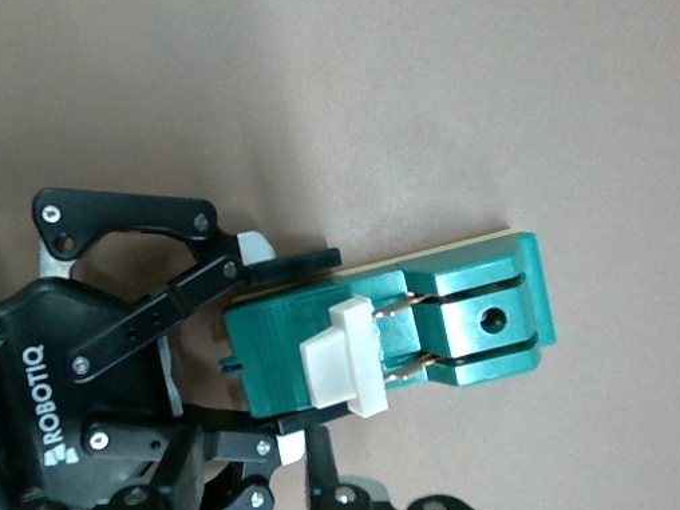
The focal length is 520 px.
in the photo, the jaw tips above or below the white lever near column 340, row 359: below
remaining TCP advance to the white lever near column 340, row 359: 0.6 cm
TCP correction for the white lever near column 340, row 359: 2.9 cm right, 3.2 cm up
